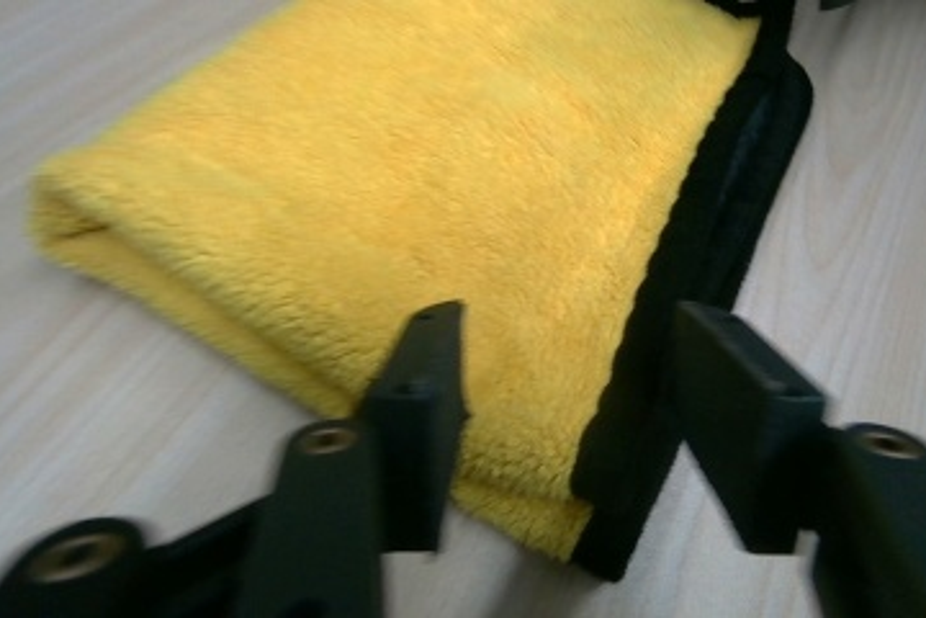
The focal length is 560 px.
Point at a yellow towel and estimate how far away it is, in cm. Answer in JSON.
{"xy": [417, 153], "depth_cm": 15.5}
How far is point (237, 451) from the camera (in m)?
0.121
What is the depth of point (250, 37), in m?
0.168
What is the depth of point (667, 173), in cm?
16.4
